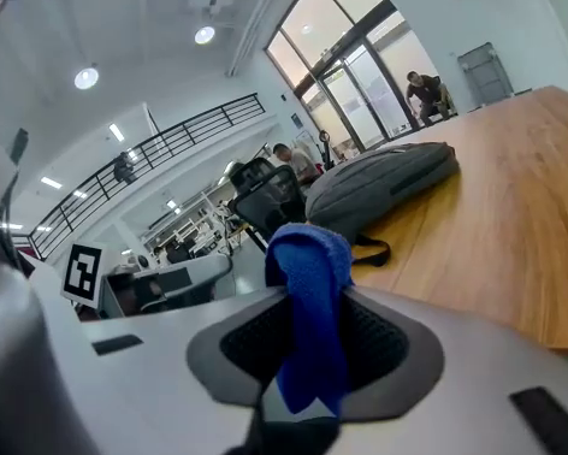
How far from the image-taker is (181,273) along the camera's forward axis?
18.4cm

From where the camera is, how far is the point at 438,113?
6.628 feet

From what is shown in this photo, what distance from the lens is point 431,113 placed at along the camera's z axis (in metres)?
2.088

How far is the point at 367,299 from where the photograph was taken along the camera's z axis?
0.276ft

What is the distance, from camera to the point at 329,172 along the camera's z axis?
19.82 inches

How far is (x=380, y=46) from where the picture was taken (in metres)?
2.181

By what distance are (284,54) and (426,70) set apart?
3.908 metres

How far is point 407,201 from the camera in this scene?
390 mm

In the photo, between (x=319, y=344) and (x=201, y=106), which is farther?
(x=201, y=106)

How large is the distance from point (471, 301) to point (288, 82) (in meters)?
6.131

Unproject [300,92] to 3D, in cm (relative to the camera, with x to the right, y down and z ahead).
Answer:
(35.9, -390.3, 436.5)

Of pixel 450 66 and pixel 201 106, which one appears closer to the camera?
pixel 450 66

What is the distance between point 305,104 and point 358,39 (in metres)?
2.413

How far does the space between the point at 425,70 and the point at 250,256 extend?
15.942ft

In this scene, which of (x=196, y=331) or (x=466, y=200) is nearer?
(x=196, y=331)

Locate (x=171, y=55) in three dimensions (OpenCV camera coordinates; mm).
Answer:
(-3500, -4634, 3487)

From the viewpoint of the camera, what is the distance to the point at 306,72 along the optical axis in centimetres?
380.9

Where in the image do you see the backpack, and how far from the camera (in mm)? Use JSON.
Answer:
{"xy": [385, 188], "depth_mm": 344}
